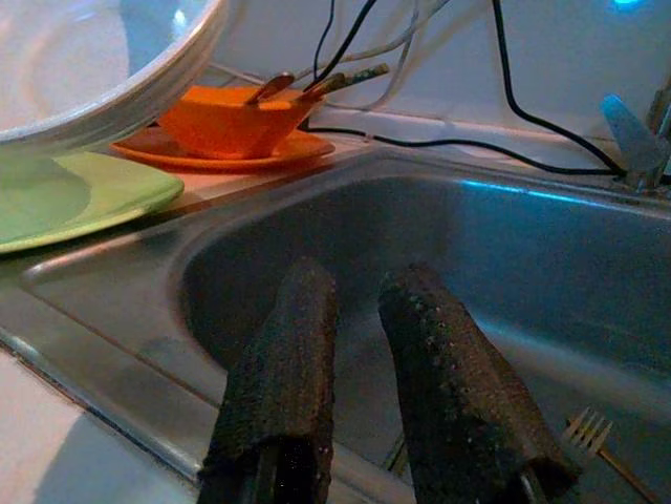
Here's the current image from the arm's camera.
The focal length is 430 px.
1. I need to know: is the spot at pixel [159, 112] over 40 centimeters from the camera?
no
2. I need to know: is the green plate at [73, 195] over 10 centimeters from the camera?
yes
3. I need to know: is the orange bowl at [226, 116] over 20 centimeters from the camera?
yes
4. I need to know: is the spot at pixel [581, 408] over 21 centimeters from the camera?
yes
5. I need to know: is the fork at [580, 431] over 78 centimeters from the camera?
no
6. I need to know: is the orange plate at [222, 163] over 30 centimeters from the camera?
yes
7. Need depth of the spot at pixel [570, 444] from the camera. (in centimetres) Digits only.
33.8
